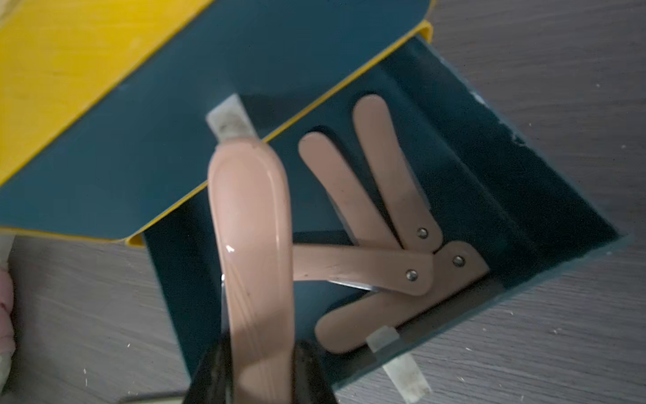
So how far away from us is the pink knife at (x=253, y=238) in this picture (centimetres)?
7.6cm
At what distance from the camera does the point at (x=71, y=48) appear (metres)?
0.088m
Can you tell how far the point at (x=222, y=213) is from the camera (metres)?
0.074m
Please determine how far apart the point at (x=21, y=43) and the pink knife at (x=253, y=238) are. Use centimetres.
12.4cm
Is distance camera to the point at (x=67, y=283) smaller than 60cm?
Yes
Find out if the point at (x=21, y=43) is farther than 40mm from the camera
Yes
